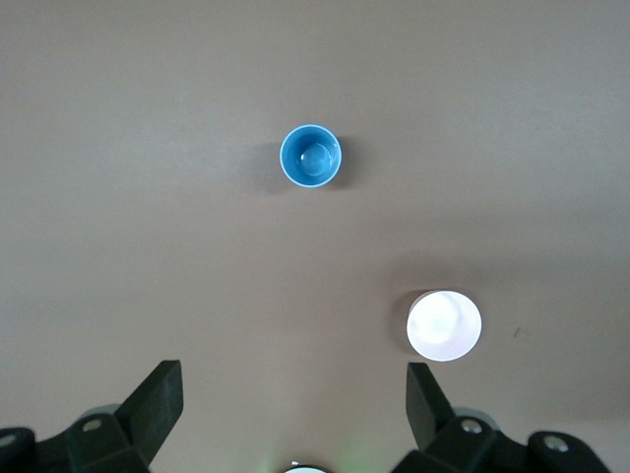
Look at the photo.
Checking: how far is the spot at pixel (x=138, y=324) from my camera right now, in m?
0.664 m
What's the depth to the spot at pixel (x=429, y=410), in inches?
4.6 in
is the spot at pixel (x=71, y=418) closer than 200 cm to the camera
Yes
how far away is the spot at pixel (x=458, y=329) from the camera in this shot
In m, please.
0.643 m
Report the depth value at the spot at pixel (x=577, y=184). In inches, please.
23.7 in
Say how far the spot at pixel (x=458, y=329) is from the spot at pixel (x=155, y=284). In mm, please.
522 mm
